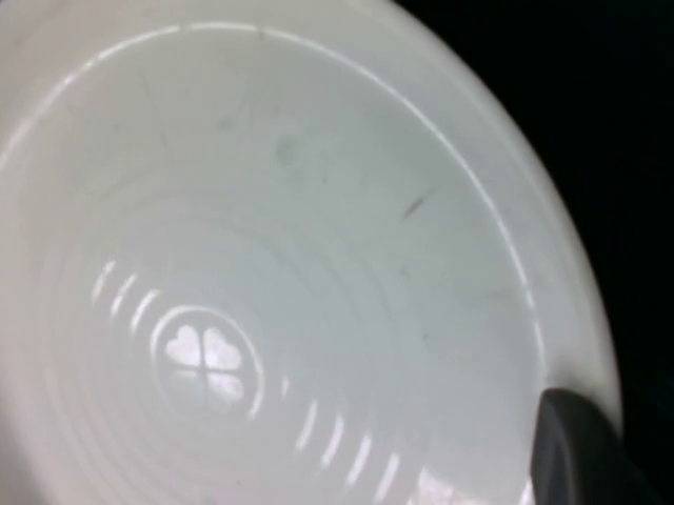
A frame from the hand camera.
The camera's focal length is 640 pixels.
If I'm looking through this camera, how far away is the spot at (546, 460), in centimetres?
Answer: about 11.1 centimetres
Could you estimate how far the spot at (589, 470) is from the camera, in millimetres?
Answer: about 89 millimetres
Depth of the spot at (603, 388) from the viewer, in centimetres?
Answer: about 11.8 centimetres
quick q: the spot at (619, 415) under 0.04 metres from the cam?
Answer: no
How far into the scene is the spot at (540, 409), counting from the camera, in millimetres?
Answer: about 115 millimetres
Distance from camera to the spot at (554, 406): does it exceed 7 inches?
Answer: no
